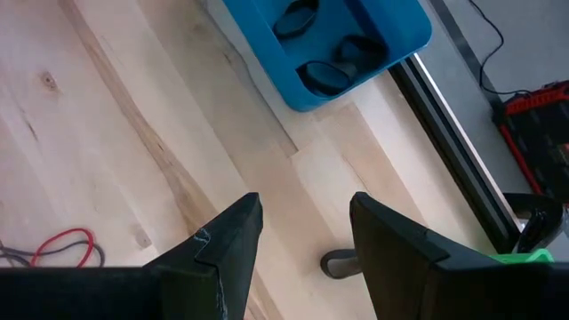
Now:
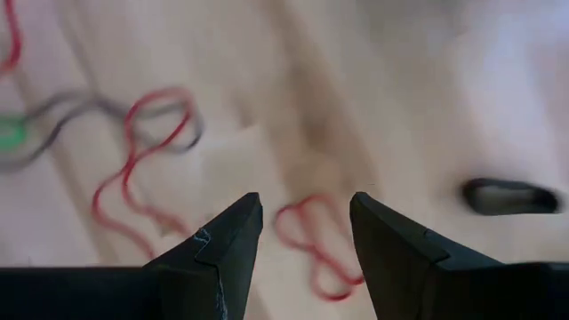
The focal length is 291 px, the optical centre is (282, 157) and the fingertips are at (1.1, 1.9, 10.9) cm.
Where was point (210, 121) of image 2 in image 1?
[112, 248]
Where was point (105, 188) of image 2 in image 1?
out of view
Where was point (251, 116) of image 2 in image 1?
[147, 238]
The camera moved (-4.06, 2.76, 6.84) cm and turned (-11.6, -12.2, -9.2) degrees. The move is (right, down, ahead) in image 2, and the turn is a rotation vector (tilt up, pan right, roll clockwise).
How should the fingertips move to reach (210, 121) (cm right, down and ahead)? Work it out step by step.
Same point in image 1: (112, 248)
Lens distortion: small
Corrected for the turn = (112, 248) rotated by (11.6, 12.2, 9.2) degrees = (184, 161)
Shift in y = 161 − 121 = 40 px
Pixels from centre = 161 − 157 = 4 px
Depth = (focal length × move down − pixels from centre × move ahead) / shift = (291 × 2.76 − 4 × 6.84) / 40 = (803.16 − 27.36) / 40 = 775.8 / 40 = 19.4 cm
Right of the camera = (x − centre x) × depth / focal length = (210 − 282) × 19.4 / 291 = -4.8 cm
Down from the camera = (y − centre y) × depth / focal length = (121 − 157) × 19.4 / 291 = -2.4 cm
Offset = (right, down, depth) − fingertips = (-4.8, -2.4, 19.4) − (1.1, 1.9, 10.9) = (-5.9, -4.3, 8.5) cm
Between the fingers? no
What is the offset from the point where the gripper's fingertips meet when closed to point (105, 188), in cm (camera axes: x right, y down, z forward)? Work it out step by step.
Same point in image 1: out of view, so can't triangulate
Depth ≈ 18.7 cm
Right of the camera ≈ -11.5 cm
Down from the camera ≈ 2.1 cm
Offset = (right, down, depth) − fingertips = (-11.5, 2.1, 18.7) − (1.1, 1.9, 10.9) = (-12.6, 0.2, 7.8) cm
Between the fingers? no
